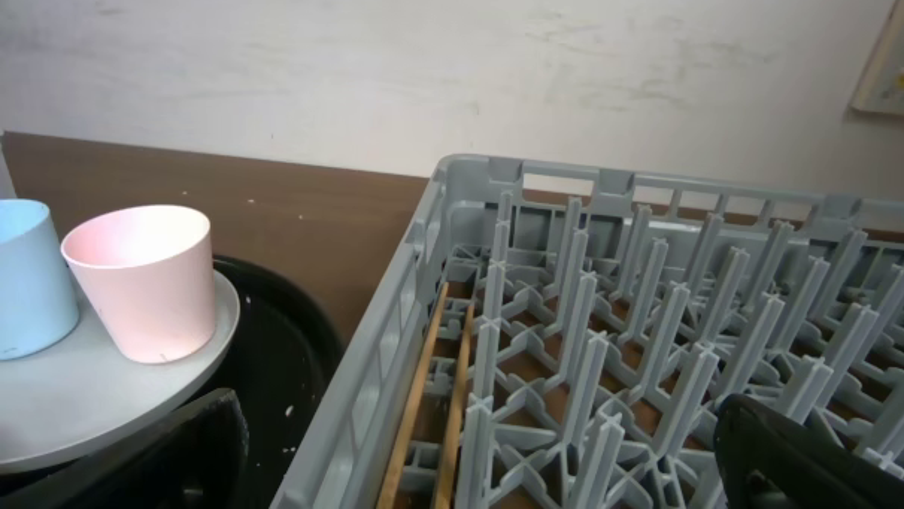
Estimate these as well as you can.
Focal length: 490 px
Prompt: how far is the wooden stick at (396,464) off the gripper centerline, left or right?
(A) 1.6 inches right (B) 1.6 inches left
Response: B

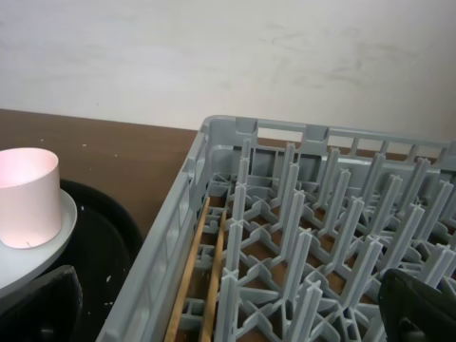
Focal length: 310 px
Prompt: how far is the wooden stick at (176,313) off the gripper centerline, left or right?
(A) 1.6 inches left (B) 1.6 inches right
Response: A

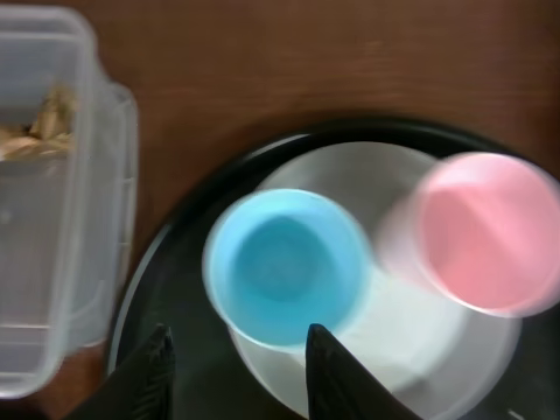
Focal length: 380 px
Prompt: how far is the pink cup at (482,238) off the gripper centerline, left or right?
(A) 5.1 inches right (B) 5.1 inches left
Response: A

